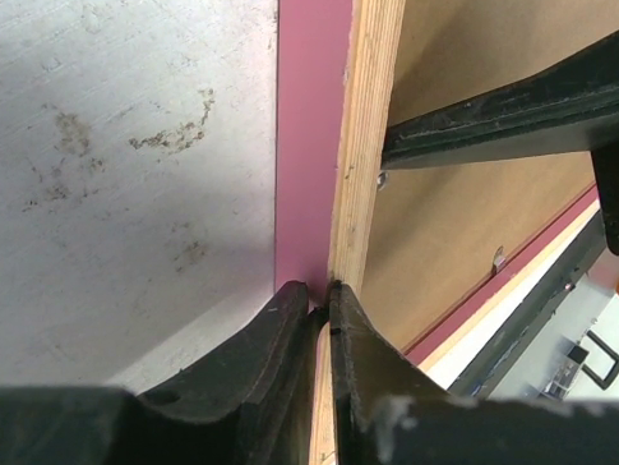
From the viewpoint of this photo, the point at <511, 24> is 17.6 centimeters away.
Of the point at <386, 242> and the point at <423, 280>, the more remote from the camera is the point at <423, 280>.
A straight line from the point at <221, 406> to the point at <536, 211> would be 27.4 centimeters long.
